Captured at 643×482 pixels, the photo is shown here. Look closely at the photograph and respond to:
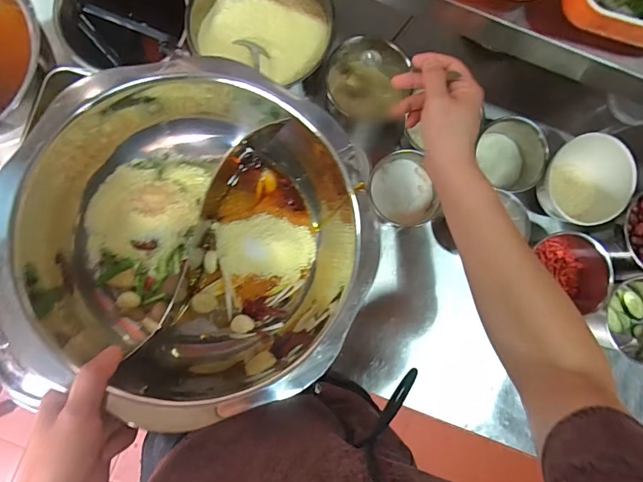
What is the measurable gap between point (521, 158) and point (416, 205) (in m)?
0.21

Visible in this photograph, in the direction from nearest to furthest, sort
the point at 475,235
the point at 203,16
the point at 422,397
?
the point at 475,235 < the point at 203,16 < the point at 422,397

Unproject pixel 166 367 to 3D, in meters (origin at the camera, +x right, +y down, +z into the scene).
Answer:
(-0.202, 0.164, 0.541)

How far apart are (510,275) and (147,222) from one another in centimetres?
39.5

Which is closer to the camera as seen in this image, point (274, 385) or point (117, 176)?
point (274, 385)

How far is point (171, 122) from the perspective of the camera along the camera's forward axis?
488mm

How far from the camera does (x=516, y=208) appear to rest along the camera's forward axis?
0.65 metres

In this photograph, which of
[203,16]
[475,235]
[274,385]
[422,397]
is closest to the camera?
[274,385]

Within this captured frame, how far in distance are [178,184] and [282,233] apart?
13.6 cm

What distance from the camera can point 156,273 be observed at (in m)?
0.48

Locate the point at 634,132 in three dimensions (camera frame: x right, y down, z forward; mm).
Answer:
(618, -214, 812)

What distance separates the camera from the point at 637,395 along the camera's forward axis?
713 millimetres

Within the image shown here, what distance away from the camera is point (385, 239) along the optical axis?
714 millimetres

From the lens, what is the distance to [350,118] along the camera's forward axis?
2.262ft

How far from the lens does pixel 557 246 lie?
2.317 feet

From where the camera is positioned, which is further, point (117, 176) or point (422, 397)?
point (422, 397)

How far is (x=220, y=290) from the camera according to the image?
490 millimetres

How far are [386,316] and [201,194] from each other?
384 mm

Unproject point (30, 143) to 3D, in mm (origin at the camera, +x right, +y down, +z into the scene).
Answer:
(-275, -92, 395)

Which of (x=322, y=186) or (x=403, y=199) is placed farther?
(x=403, y=199)

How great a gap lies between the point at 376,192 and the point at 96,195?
1.360 feet

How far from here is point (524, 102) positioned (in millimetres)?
786

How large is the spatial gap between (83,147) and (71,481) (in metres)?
0.31
